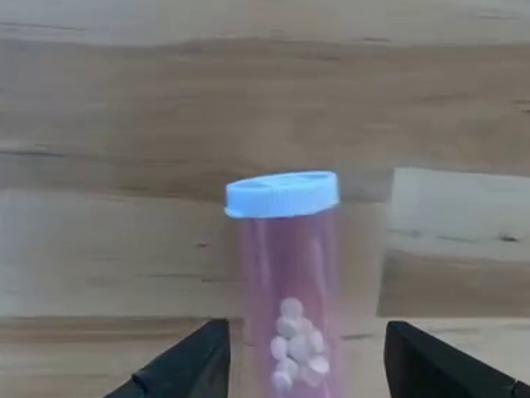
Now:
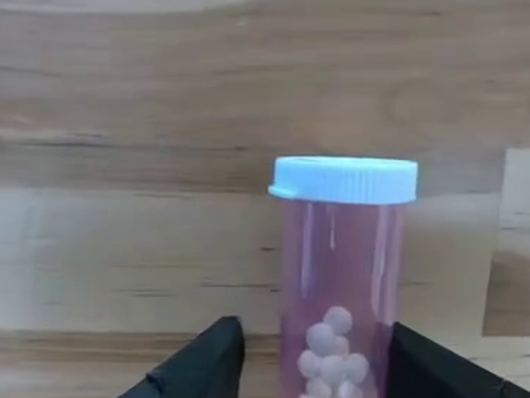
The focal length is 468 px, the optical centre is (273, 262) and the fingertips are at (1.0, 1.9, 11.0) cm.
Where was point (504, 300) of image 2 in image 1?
[394, 287]
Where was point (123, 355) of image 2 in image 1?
[74, 337]
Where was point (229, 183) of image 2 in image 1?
[171, 190]
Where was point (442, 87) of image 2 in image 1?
[343, 118]
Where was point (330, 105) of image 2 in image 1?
[254, 129]
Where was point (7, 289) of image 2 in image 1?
out of view
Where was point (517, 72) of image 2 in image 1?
[400, 109]
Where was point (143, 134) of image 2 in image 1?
[95, 147]
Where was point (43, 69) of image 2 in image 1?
[8, 89]
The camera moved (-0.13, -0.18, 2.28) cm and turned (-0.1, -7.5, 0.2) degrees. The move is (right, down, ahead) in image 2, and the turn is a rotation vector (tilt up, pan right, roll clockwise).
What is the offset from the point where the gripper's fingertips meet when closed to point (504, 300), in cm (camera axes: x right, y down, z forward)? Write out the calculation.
Same point in image 1: (394, 287)
Lens distortion: small
Without the rotation = (394, 287) rotated by (0.1, 7.5, -0.2) degrees = (462, 287)
Disparity in x = 462 - 504 = -42 px
Pixels from centre = 462 - 273 = 189 px
Depth = (focal length * move right - pixels from centre * move ahead) / disparity = (468 * (-0.13) - 189 * 2.28) / (-42) = (-60.84 - 430.92) / (-42) = -491.76 / (-42) = 11.7 cm
Right of the camera = (x - centre x) * depth / focal length = (504 - 273) * 11.7 / 468 = 5.8 cm
Down from the camera = (y - centre y) * depth / focal length = (300 - 262) * 11.7 / 468 = 0.9 cm
From the fingertips = (right, down, depth) - fingertips = (5.8, 0.9, 11.7) - (1.0, 1.9, 11.0) = (4.8, -1.0, 0.7) cm
Between the fingers? maybe
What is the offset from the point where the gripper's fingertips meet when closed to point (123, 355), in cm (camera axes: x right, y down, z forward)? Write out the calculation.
Same point in image 1: (74, 337)
Lens distortion: small
Without the rotation = (74, 337) rotated by (0.1, 7.5, -0.2) degrees = (143, 333)
Disparity in y = 333 - 355 = -22 px
Pixels from centre = 333 - 262 = 71 px
Depth = (focal length * move down - pixels from centre * move ahead) / disparity = (468 * (-0.18) - 71 * 2.28) / (-22) = (-84.24 - 161.88) / (-22) = -246.12 / (-22) = 11.2 cm
Right of the camera = (x - centre x) * depth / focal length = (123 - 273) * 11.2 / 468 = -3.6 cm
Down from the camera = (y - centre y) * depth / focal length = (355 - 262) * 11.2 / 468 = 2.2 cm
From the fingertips = (right, down, depth) - fingertips = (-3.6, 2.2, 11.2) - (1.0, 1.9, 11.0) = (-4.6, 0.3, 0.2) cm
Between the fingers? maybe
